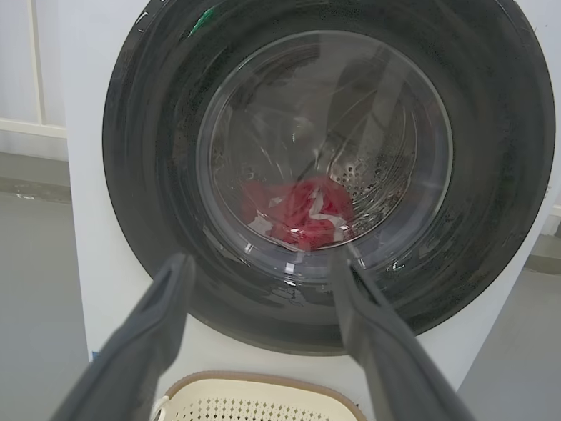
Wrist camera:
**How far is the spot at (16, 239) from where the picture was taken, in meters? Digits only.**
0.934

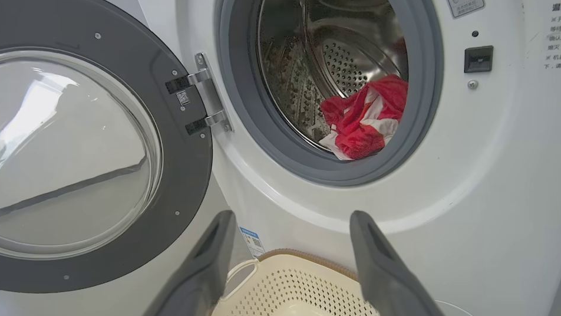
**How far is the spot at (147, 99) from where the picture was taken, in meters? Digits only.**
0.431

